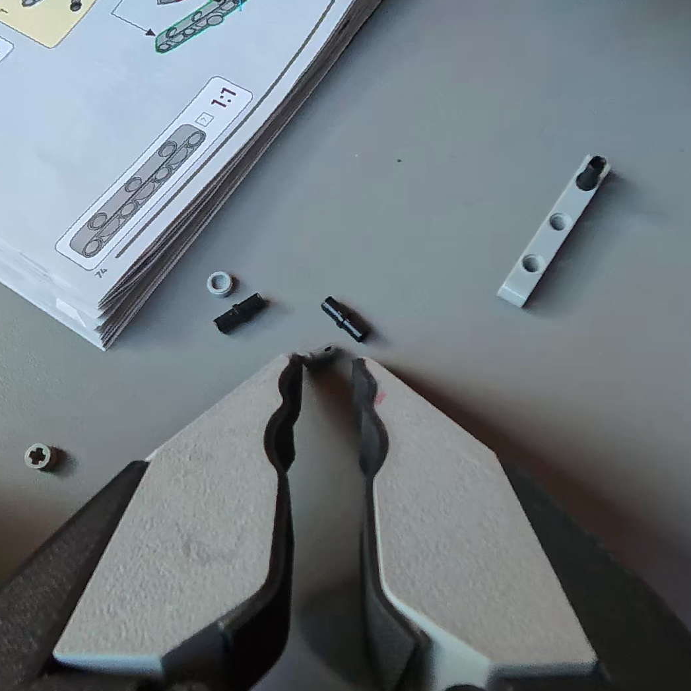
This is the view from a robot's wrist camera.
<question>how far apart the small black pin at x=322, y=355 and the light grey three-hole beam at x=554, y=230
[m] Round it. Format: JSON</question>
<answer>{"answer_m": 0.08}</answer>
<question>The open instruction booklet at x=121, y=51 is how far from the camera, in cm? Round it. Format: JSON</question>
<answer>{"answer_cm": 20}</answer>
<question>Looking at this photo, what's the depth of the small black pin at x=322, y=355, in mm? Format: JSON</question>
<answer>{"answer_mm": 156}</answer>
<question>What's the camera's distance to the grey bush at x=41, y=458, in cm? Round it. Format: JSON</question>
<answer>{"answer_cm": 15}</answer>
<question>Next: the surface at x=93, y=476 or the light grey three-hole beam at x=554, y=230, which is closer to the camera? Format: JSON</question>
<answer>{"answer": "surface at x=93, y=476"}</answer>
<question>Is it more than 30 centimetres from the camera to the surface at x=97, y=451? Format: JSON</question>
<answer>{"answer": false}</answer>
